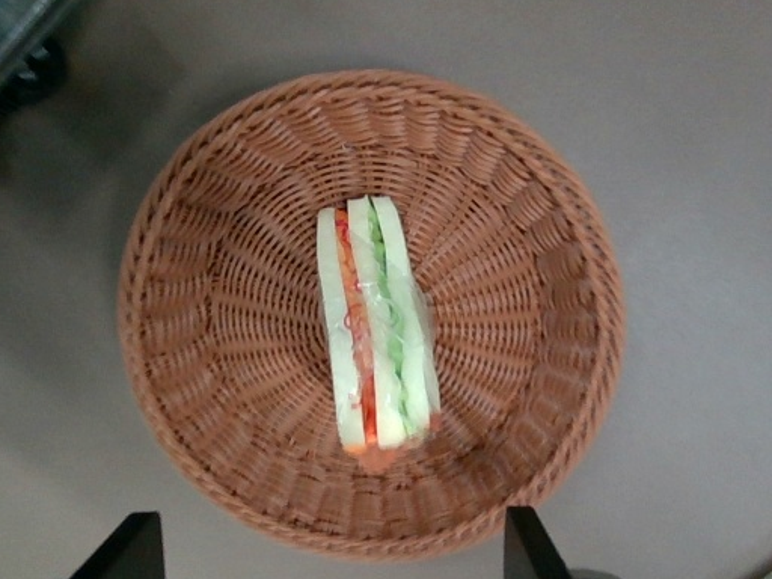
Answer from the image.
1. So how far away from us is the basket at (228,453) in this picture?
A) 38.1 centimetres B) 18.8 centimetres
A)
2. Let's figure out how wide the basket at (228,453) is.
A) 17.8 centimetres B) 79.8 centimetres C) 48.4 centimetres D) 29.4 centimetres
D)
